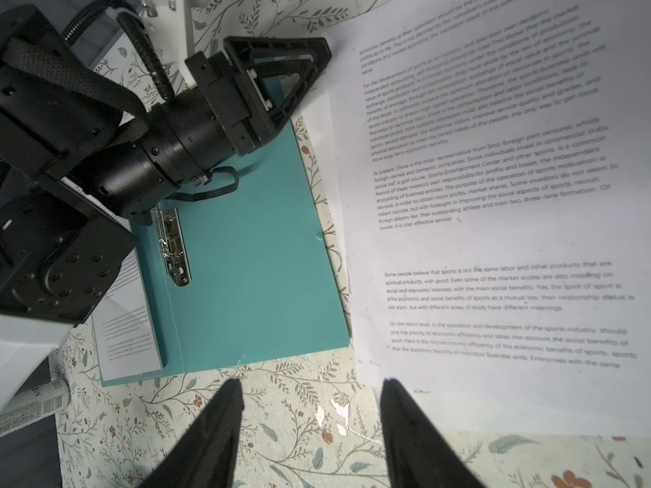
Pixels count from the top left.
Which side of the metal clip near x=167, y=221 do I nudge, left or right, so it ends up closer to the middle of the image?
Left
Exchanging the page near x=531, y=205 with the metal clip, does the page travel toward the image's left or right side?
Left
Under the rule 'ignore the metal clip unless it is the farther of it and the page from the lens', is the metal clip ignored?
No
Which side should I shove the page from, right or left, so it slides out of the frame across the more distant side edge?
Right
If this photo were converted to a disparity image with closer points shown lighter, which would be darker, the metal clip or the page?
The metal clip
